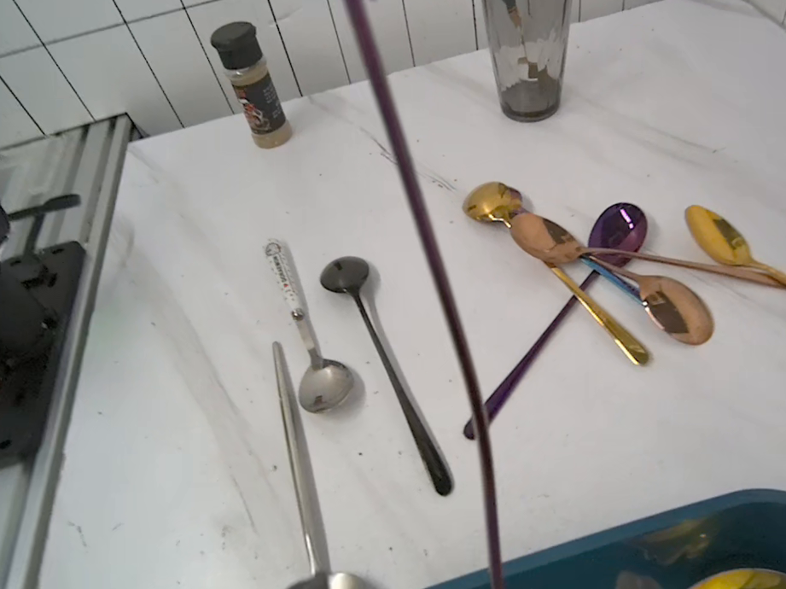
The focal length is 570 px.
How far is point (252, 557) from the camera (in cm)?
32.7
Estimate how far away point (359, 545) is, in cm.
32.4
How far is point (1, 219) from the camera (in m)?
0.400
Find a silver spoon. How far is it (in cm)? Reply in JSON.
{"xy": [331, 381], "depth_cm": 37.9}
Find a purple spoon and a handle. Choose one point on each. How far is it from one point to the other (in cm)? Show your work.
Purple spoon: pixel (621, 224), depth ≈ 42.9 cm
Handle: pixel (621, 335), depth ≈ 38.7 cm
Difference in the image plane ≈ 7.4 cm
Depth difference = 42.9 - 38.7 = 4.2 cm
Total distance = √(difference in the image plane² + depth difference²) = √(7.4² + 4.2²) = 8.5 cm
